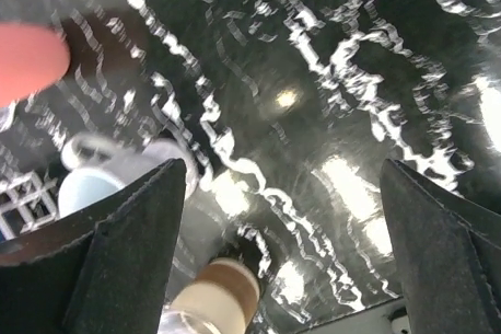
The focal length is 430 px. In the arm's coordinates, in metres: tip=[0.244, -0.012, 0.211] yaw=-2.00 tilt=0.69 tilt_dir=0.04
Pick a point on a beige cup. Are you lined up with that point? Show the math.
Beige cup: at (202, 326)
Going straight down, the gripper lands at: (375, 71)
Error right in the image ≈ -0.134 m
Error up in the image ≈ -0.231 m
Image right, in the arm's axes = (cos(yaw), sin(yaw)) = (cos(-2.00), sin(-2.00)) = (-0.416, -0.909)
Image up, in the arm's axes = (-sin(yaw), cos(yaw)) = (0.909, -0.416)
Move = error right × image right + error up × image up = -0.134 × (-0.416, -0.909) + (-0.231) × (0.909, -0.416) = (-0.154, 0.218) m
Target = tip + move = (0.244, -0.012) + (-0.154, 0.218) = (0.090, 0.206) m
Distance to move = √((-0.154)² + 0.218²) = 0.267 m
Lined up (within 0.02 m)? 0.267 ≥ 0.02, so no
